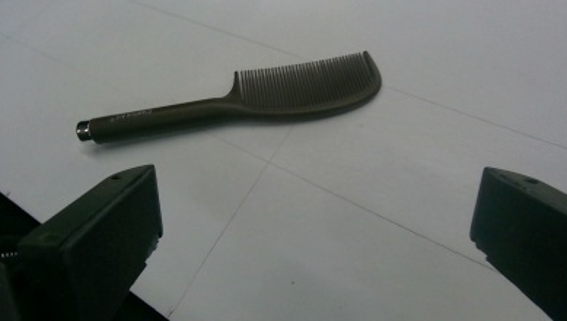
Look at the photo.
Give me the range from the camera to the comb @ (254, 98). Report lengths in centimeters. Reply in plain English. Relative to the camera, the comb @ (254, 98) sits at a depth of 23.0 cm.
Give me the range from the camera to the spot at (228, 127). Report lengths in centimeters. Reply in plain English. Relative to the camera, the spot at (228, 127) sits at a depth of 23.0 cm.
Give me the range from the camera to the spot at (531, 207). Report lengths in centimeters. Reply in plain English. Relative to the camera, the spot at (531, 207) sits at a depth of 7.4 cm.
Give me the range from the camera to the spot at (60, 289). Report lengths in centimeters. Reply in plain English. Relative to the camera, the spot at (60, 289) sits at a depth of 5.7 cm.
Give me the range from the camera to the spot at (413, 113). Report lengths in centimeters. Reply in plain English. Relative to the camera, the spot at (413, 113) sits at a depth of 21.8 cm.
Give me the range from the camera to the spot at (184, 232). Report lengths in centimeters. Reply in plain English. Relative to the camera, the spot at (184, 232) sits at a depth of 19.8 cm.
